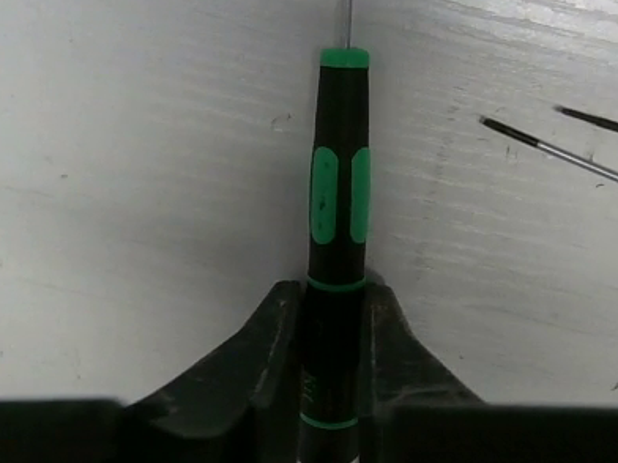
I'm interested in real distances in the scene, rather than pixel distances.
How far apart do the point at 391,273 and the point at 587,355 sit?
53mm

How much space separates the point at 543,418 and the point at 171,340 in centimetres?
13.6

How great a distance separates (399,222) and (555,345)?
51mm

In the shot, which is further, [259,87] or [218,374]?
[259,87]

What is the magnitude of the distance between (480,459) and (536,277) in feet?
0.39

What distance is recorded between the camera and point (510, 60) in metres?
0.12

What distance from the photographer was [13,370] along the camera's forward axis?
16.8 cm

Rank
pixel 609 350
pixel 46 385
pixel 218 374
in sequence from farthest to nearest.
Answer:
pixel 46 385 → pixel 609 350 → pixel 218 374

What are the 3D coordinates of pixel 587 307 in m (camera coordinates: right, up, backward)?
(0.067, -0.018, -0.143)

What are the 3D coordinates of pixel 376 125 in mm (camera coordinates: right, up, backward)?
(14, 23, -132)

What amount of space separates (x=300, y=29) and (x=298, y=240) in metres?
0.05

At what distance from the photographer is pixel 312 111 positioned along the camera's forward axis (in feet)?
0.43

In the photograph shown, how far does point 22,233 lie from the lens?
15.2 cm

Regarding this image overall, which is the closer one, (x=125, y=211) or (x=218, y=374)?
(x=218, y=374)

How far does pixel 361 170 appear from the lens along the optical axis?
128 mm

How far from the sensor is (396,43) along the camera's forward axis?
125 millimetres

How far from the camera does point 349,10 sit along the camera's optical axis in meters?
0.12

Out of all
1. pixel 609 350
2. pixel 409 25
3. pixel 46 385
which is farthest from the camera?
pixel 46 385

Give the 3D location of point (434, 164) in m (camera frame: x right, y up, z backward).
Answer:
(0.027, 0.015, -0.134)

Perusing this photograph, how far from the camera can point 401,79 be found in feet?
0.42

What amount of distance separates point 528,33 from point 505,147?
0.078 ft

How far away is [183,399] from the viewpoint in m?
0.08
